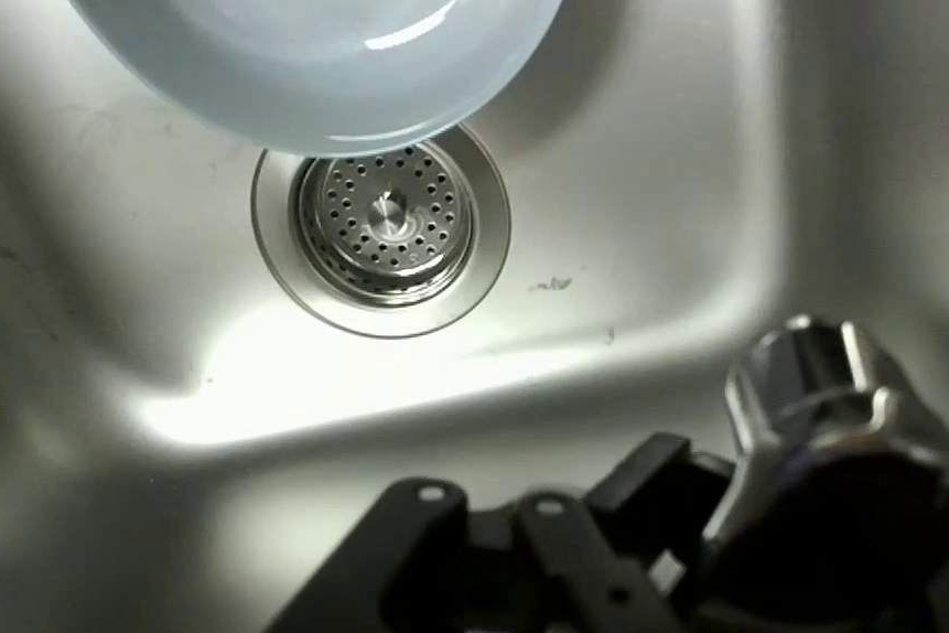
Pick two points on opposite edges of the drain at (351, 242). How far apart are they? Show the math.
Actual size ~ 12.6 cm
Edges: (261, 253), (511, 223)
Size in pixels = sqrt((511 - 261)**2 + (253 - 223)**2) = 252 px
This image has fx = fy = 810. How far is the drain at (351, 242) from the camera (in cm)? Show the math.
Distance from the camera = focal length * actual size / size in pixels = 810 * 12.6 / 252 = 40.5 cm
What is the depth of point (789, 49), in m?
0.36
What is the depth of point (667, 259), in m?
0.41
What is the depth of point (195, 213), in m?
0.40
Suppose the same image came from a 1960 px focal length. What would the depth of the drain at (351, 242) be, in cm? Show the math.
Distance from the camera = focal length * actual size / size in pixels = 1960 * 12.6 / 252 = 98.0 cm
